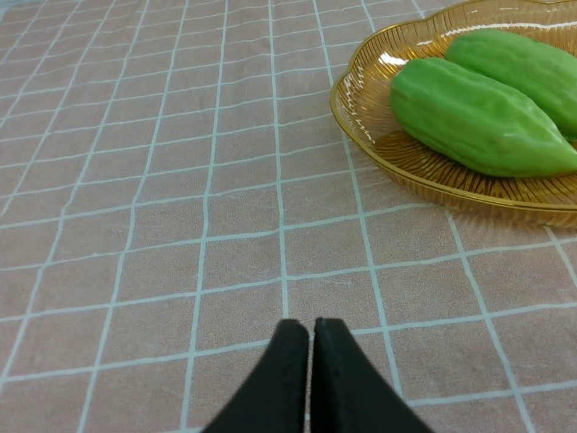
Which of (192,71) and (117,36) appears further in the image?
(117,36)

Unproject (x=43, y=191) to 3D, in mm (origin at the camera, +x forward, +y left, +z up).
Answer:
(390, 174, 18)

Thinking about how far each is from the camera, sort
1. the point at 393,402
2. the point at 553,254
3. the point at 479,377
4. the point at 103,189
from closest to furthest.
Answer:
the point at 393,402 < the point at 479,377 < the point at 553,254 < the point at 103,189

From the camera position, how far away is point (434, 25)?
1.347 feet

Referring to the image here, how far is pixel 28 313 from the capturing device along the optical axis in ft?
0.991

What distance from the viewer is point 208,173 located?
376 millimetres

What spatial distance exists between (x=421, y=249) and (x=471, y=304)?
1.70 inches

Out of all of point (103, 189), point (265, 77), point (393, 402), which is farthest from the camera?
point (265, 77)

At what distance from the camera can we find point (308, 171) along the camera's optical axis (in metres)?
0.359

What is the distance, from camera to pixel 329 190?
34.1 centimetres

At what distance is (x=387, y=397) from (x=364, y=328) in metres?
0.181

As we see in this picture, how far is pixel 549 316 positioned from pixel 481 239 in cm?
5.6

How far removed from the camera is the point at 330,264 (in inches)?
11.58

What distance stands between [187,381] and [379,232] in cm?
13.1

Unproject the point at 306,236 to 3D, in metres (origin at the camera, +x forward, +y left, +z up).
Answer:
(0.313, -0.011, -0.011)

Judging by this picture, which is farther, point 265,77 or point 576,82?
point 265,77

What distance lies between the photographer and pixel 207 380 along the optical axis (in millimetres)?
253

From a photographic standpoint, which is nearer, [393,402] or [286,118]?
[393,402]

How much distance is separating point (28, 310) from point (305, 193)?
0.173m

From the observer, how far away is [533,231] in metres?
0.289

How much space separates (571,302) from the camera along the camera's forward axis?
25.4 cm

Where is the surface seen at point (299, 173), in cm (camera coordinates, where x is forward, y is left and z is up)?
(35.9, -0.7, 2.8)

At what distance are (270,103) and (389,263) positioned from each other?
20.1 cm
